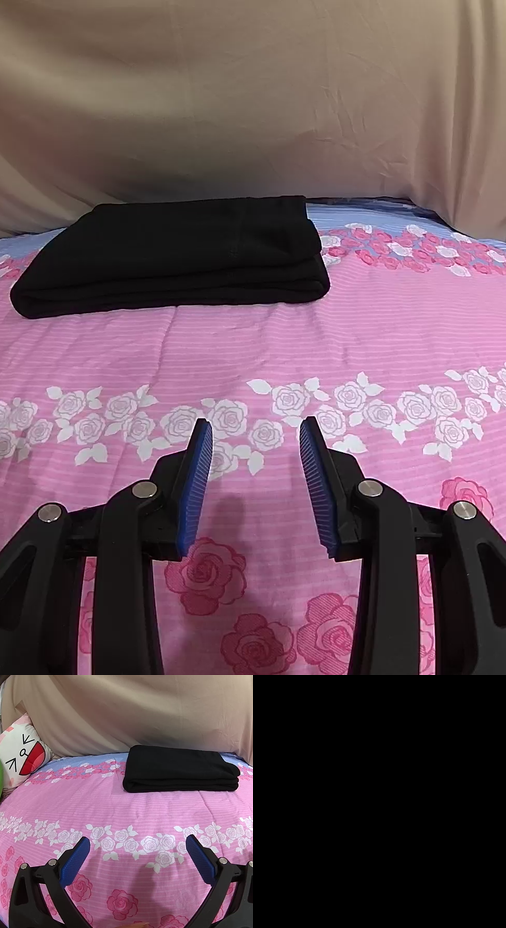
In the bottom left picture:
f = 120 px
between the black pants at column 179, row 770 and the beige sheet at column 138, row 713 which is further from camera the beige sheet
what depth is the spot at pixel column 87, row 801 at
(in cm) 25.3 centimeters
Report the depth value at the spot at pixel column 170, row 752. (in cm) 33.3 centimeters
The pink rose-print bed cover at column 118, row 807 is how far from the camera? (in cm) 23.1 centimeters
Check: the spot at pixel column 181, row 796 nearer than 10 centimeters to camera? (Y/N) N
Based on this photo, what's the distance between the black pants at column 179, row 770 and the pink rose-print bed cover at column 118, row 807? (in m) 0.156 meters
